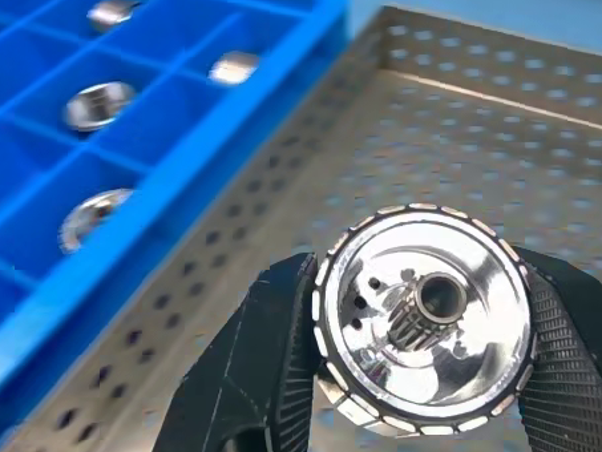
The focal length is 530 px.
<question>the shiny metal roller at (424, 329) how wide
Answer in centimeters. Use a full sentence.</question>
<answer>The span of the shiny metal roller at (424, 329) from edge to edge is 3 centimeters.</answer>
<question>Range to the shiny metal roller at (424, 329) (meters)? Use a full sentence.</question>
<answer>The shiny metal roller at (424, 329) is at a depth of 0.09 meters.</answer>
